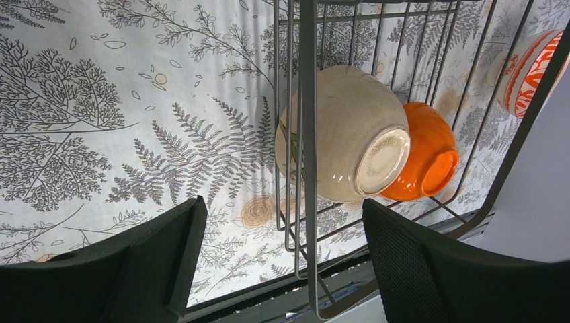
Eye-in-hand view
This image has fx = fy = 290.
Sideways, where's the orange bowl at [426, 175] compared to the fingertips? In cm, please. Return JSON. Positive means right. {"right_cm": 14.0}
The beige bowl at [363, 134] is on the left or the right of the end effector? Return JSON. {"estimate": "right"}
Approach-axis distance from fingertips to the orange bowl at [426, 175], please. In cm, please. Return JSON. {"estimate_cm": 9.3}
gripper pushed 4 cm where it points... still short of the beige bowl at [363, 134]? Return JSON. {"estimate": true}
